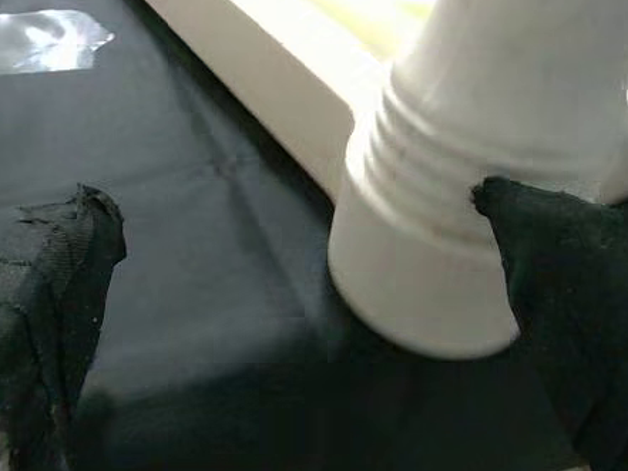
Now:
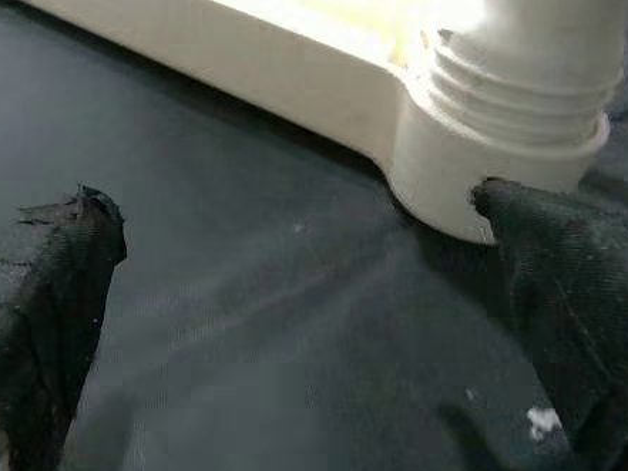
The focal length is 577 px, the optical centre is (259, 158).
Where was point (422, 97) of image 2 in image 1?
moved
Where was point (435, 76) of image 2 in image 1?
moved
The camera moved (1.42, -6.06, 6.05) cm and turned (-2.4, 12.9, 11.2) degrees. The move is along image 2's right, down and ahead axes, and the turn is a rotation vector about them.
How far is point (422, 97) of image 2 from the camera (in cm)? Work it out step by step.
In image 1: it moved, so can't triangulate
Depth ≈ 15.1 cm
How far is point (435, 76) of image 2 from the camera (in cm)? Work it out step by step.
In image 1: it moved, so can't triangulate
Depth ≈ 14.5 cm
